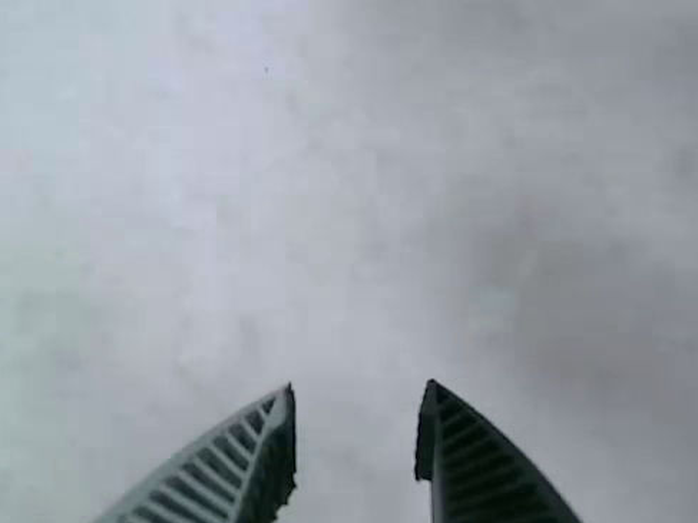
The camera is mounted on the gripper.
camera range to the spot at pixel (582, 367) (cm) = 14.9
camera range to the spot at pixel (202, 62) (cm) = 18.6
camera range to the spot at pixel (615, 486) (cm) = 14.4
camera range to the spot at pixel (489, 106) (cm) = 16.4
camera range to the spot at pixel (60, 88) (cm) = 19.7
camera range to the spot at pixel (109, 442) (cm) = 17.5
